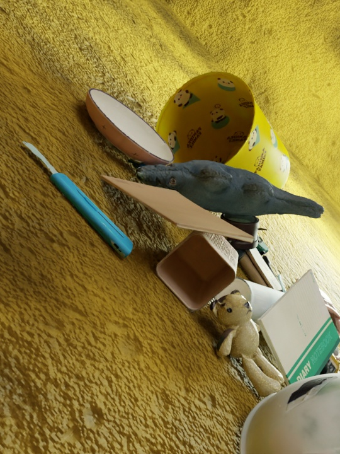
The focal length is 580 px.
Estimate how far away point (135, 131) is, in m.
1.02
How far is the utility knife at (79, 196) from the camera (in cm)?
77.0
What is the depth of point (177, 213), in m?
0.86
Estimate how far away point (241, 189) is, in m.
1.02
